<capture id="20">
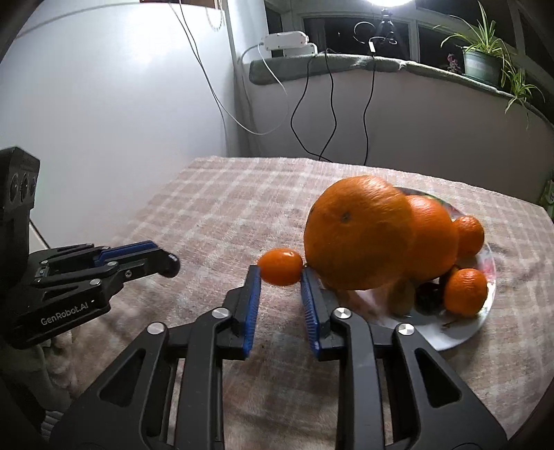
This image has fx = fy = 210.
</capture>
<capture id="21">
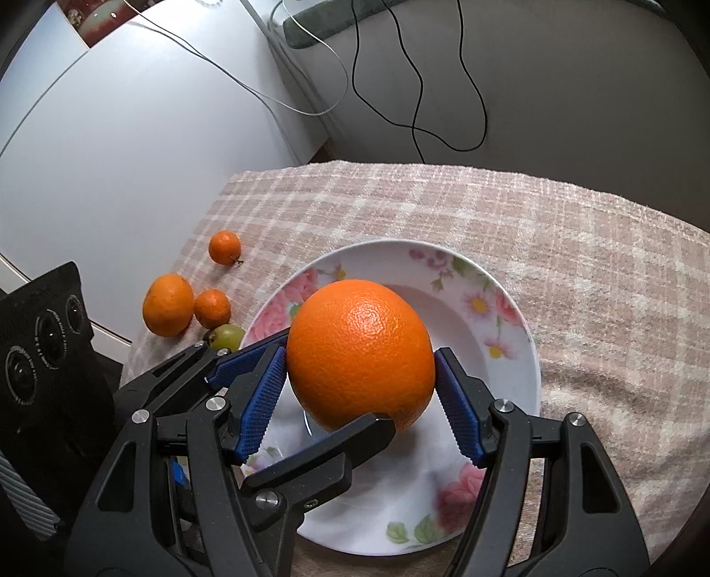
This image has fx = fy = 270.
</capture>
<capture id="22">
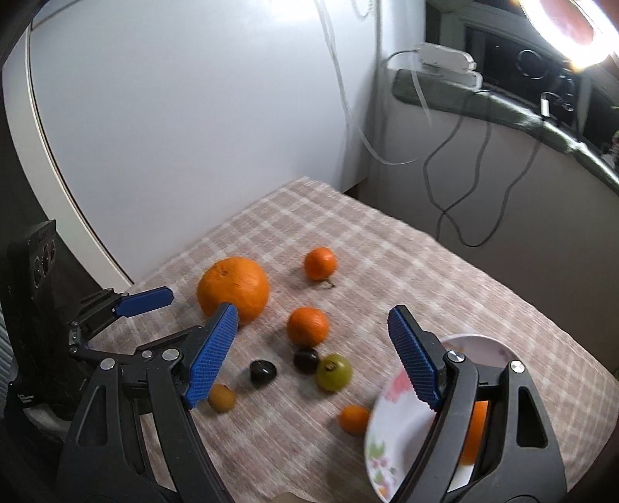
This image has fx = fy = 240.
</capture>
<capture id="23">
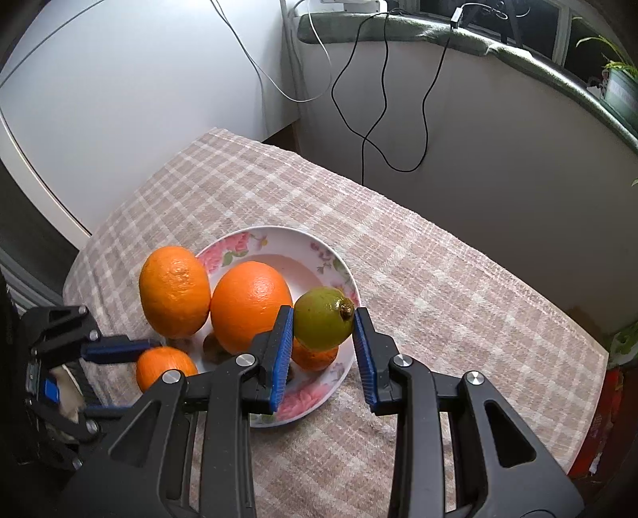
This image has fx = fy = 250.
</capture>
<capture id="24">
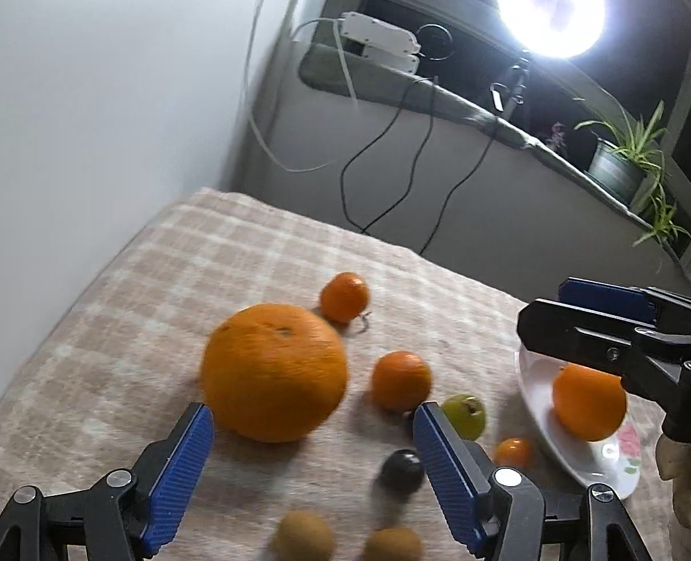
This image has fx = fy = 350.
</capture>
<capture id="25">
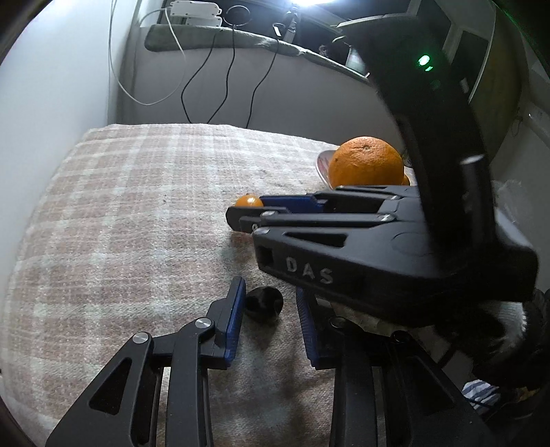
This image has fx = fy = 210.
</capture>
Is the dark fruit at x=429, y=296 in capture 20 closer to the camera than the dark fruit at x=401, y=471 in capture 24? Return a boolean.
true

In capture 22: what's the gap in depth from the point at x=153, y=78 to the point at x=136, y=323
approx. 45 millimetres

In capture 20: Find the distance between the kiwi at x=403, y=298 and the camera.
approx. 128 millimetres

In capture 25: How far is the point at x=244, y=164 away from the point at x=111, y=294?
approx. 198 millimetres

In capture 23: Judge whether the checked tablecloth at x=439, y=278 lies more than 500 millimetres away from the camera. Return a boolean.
false

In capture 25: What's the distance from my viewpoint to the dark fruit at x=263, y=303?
approx. 117 millimetres

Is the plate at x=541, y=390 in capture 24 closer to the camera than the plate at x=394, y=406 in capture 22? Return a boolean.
false

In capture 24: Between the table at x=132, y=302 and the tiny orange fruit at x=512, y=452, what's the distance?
approx. 272 millimetres

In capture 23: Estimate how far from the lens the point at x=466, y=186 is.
approx. 457 millimetres

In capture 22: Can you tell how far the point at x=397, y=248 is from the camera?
approx. 295 millimetres

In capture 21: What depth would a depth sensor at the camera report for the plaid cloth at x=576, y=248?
approx. 140 millimetres

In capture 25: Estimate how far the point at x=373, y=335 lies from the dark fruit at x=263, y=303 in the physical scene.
approx. 65 millimetres

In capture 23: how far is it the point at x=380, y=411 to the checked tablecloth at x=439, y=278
approx. 189 millimetres

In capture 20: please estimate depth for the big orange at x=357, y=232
approx. 105 millimetres

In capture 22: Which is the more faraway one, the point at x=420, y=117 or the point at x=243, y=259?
the point at x=420, y=117

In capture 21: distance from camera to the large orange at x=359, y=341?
approx. 94 millimetres

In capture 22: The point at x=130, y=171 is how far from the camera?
approx. 220 millimetres

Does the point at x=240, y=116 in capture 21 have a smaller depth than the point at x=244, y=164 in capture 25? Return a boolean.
false

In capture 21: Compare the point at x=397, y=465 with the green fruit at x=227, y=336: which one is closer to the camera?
the point at x=397, y=465

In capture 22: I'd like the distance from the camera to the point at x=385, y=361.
approx. 199 millimetres

